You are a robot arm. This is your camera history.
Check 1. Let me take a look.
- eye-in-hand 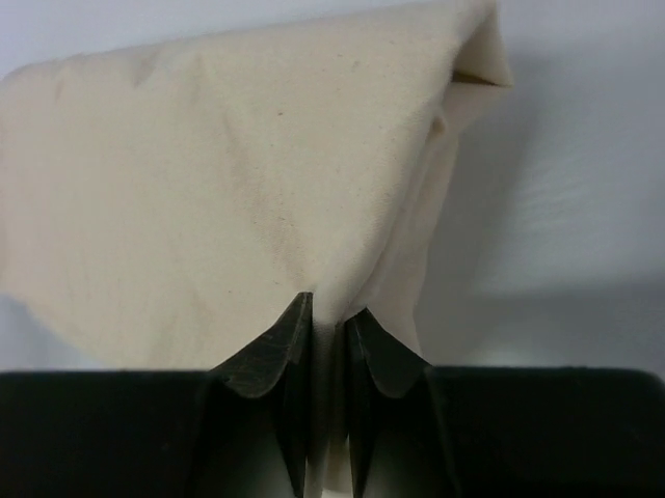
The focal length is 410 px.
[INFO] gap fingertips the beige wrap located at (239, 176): 77 millimeters
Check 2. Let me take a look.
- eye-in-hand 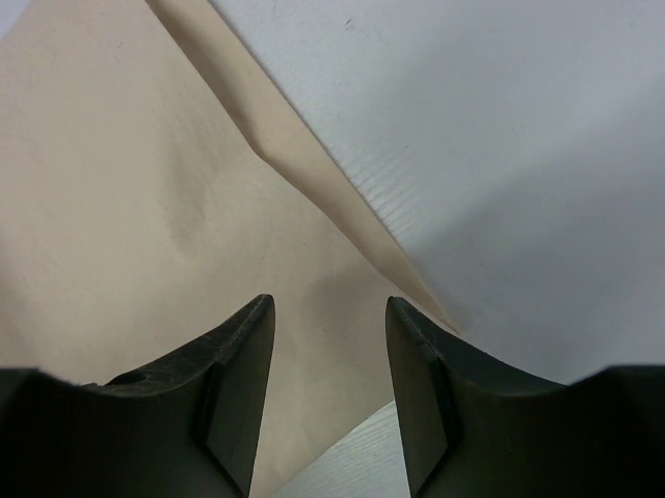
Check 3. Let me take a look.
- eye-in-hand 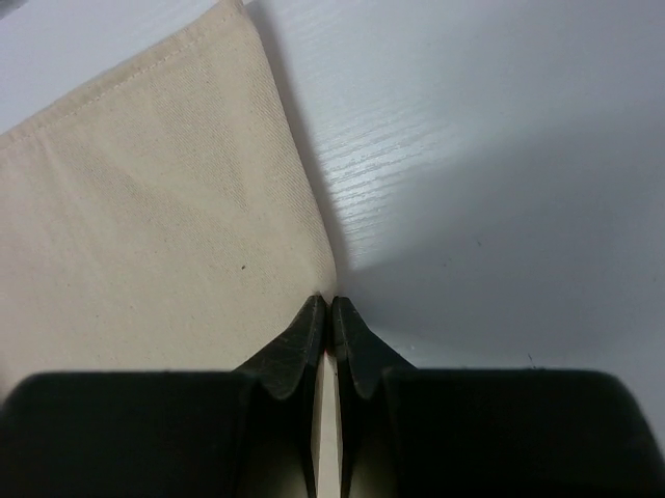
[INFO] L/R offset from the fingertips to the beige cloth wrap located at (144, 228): Left: 66 millimeters
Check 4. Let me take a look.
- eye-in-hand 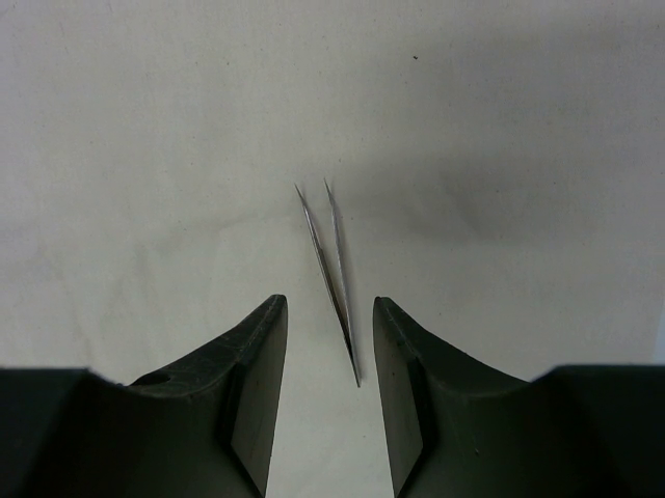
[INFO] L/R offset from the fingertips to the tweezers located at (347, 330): Right: 12 millimeters
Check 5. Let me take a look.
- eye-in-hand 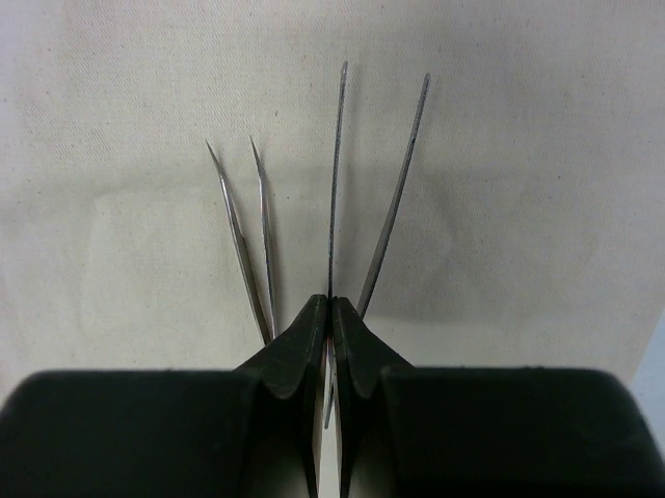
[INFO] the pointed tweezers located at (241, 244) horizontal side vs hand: Left
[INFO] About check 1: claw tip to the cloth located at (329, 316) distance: 36 millimeters
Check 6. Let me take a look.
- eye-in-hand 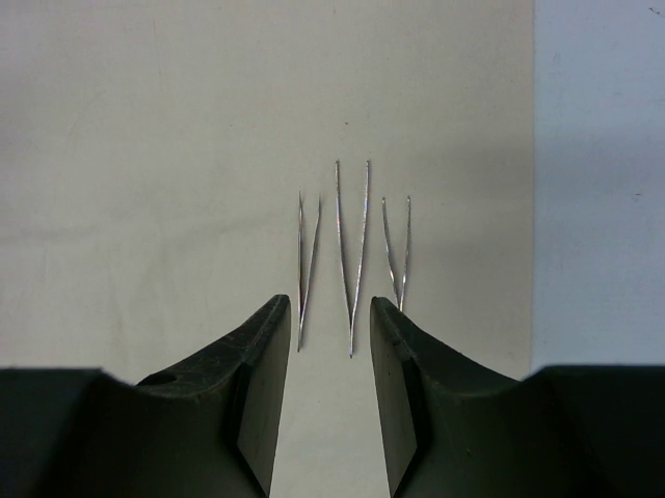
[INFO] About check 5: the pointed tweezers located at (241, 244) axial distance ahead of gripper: 15 millimeters
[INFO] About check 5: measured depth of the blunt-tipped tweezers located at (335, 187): 141 millimeters
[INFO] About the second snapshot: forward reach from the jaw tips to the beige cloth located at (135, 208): 85 millimeters
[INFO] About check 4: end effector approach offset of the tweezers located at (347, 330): 26 millimeters
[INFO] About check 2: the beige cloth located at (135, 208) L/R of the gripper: Left
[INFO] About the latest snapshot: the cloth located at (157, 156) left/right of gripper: Left
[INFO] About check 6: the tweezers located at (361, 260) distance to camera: 282 millimeters
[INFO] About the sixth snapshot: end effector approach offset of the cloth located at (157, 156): 158 millimeters
